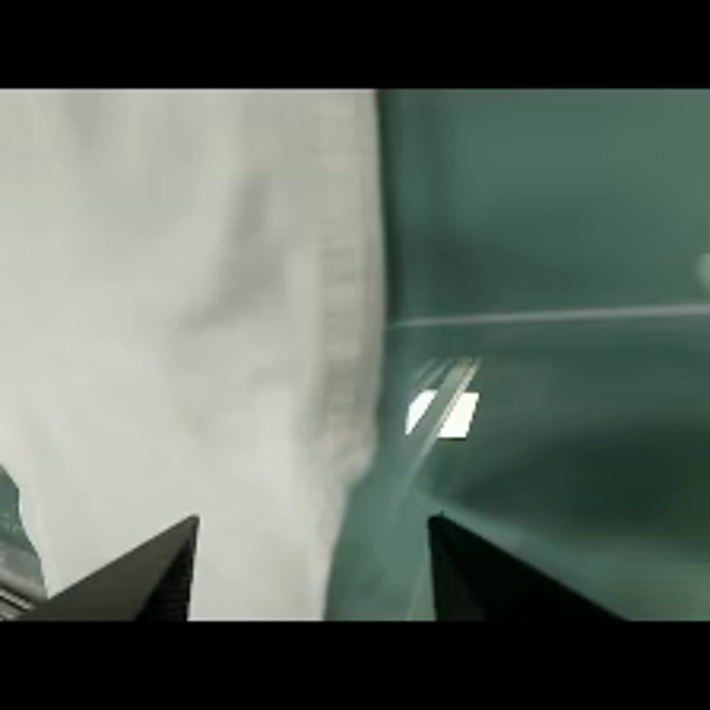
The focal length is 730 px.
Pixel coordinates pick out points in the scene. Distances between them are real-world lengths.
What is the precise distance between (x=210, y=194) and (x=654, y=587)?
0.127 m

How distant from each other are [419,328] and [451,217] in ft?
0.087

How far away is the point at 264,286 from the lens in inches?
6.62

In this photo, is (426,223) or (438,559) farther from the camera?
(438,559)

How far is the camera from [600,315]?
0.124m

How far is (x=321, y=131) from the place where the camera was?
135 millimetres

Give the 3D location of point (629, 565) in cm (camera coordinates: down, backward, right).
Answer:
(3.6, -15.2, 6.7)

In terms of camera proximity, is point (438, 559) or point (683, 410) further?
point (438, 559)

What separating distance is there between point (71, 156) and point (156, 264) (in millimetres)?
34

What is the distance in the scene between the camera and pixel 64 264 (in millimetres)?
214

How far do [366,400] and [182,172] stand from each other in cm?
6.7

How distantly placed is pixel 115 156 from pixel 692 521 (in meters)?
0.148

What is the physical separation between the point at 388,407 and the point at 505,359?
35mm

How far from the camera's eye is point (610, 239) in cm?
11.5

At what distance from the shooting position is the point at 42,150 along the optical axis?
0.189m

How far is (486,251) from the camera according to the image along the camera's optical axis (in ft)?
0.425

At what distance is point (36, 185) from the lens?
200mm

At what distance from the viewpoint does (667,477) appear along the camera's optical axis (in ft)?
0.441

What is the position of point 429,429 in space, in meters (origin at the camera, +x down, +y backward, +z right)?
(0.008, -0.164, 0.027)

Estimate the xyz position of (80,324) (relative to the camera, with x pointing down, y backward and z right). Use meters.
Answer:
(-0.022, -0.228, -0.071)

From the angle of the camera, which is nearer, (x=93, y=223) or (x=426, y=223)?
(x=426, y=223)
